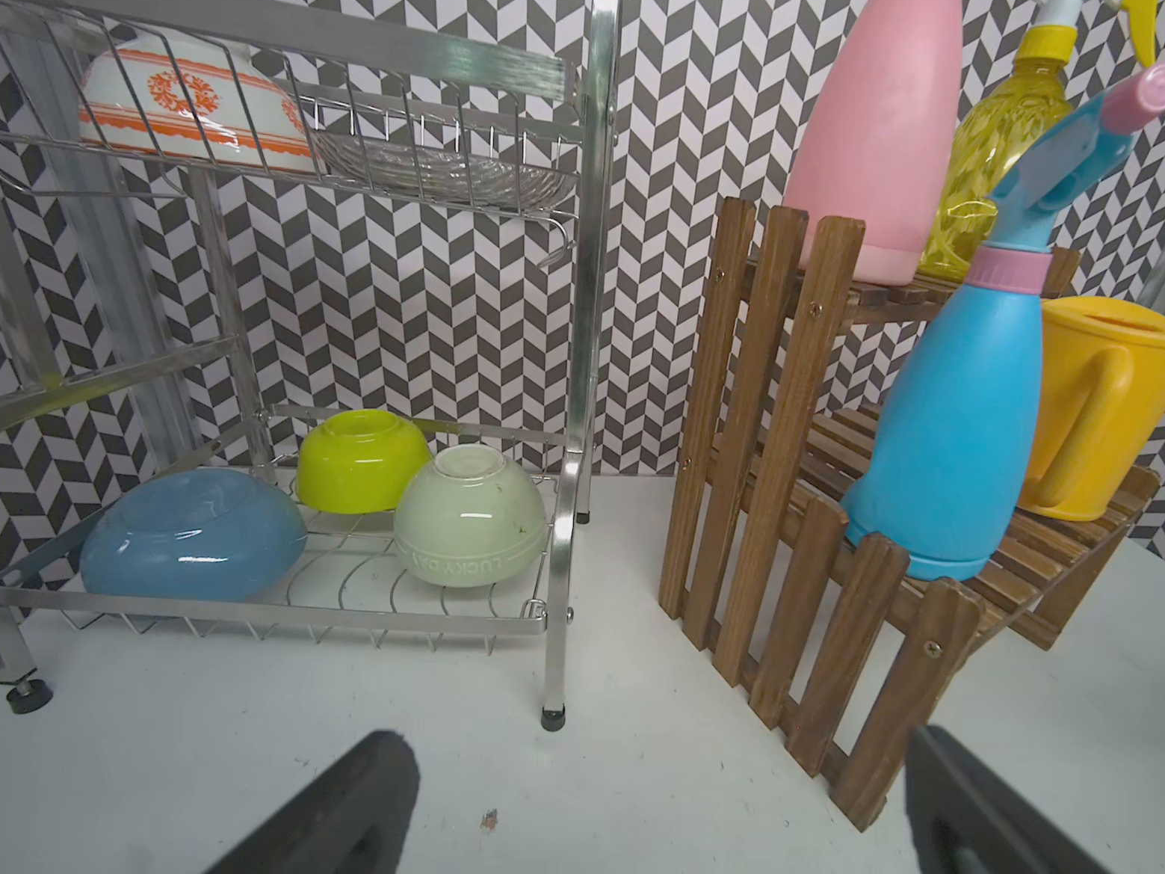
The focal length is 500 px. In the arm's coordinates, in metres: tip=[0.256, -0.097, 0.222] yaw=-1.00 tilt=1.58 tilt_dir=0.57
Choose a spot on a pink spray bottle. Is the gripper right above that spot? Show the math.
Pink spray bottle: at (871, 161)
Where the gripper would land: below the image
Offset right in the image ≈ 0.115 m
Offset up in the image ≈ 0.216 m
Image right, in the arm's axes = (cos(yaw), sin(yaw)) = (cos(-1.00), sin(-1.00)) = (0.540, -0.841)
Image up, in the arm's axes = (-sin(yaw), cos(yaw)) = (0.841, 0.540)
Move = offset right × image right + offset up × image up = 0.115 × (0.540, -0.841) + 0.216 × (0.841, 0.540) = (0.244, 0.020) m
New position = tip + move = (0.256, -0.097) + (0.244, 0.020) = (0.500, -0.077) m
Length of the move = √(0.244² + 0.020²) = 0.245 m
Lined up (within 0.02 m)? 0.245 ≥ 0.02, so no
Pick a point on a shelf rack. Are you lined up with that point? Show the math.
Shelf rack: at (353, 62)
Where the gripper would land: below the image
Offset right in the image ≈ -0.107 m
Offset up in the image ≈ 0.155 m
Image right, in the arm's axes = (cos(yaw), sin(yaw)) = (cos(-1.00), sin(-1.00)) = (0.540, -0.841)
Image up, in the arm's axes = (-sin(yaw), cos(yaw)) = (0.841, 0.540)
Move = offset right × image right + offset up × image up = -0.107 × (0.540, -0.841) + 0.155 × (0.841, 0.540) = (0.073, 0.174) m
New position = tip + move = (0.256, -0.097) + (0.073, 0.174) = (0.329, 0.077) m
Length of the move = √(0.073² + 0.174²) = 0.189 m
Lined up (within 0.02 m)? 0.189 ≥ 0.02, so no
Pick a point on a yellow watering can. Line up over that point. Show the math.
Yellow watering can: at (1120, 355)
Where the gripper would land: below the image
Offset right in the image ≈ 0.286 m
Offset up in the image ≈ 0.214 m
Image right, in the arm's axes = (cos(yaw), sin(yaw)) = (cos(-1.00), sin(-1.00)) = (0.540, -0.841)
Image up, in the arm's axes = (-sin(yaw), cos(yaw)) = (0.841, 0.540)
Move = offset right × image right + offset up × image up = 0.286 × (0.540, -0.841) + 0.214 × (0.841, 0.540) = (0.334, -0.125) m
New position = tip + move = (0.256, -0.097) + (0.334, -0.125) = (0.590, -0.222) m
Length of the move = √(0.334² + (-0.125)²) = 0.357 m
Lined up before the move (within 0.02 m)? 0.357 ≥ 0.02, so no
